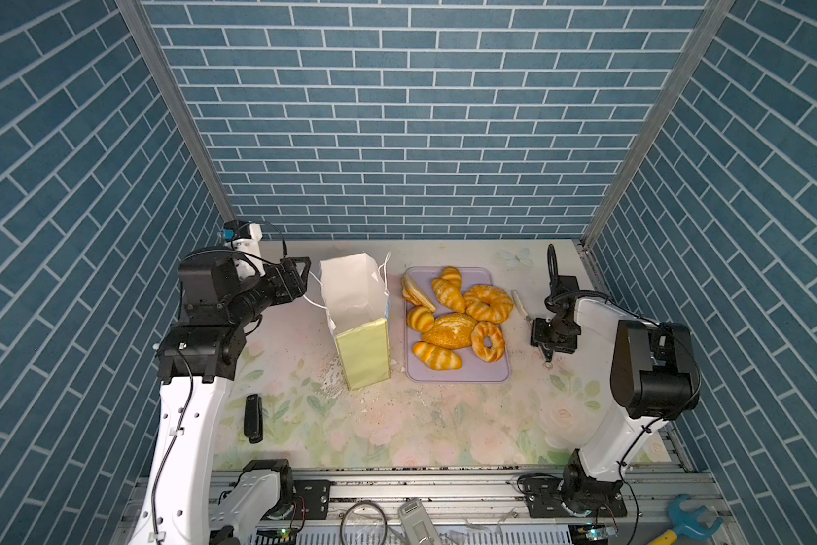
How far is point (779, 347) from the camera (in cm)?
63.6
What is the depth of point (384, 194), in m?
1.141
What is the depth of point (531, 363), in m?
0.958
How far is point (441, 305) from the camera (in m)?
1.064
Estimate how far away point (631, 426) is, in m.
0.548
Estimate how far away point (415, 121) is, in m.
0.959
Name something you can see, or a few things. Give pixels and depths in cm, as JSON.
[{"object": "small round striped bun", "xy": [421, 319], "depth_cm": 96.8}, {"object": "twisted croissant bread", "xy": [447, 288], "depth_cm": 103.5}, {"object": "white paper gift bag", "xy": [354, 296], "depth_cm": 97.5}, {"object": "glazed donut bread", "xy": [490, 329], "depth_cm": 96.0}, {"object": "oval seeded loaf", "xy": [449, 331], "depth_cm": 95.9}, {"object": "black small remote box", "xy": [253, 427], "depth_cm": 81.3}]
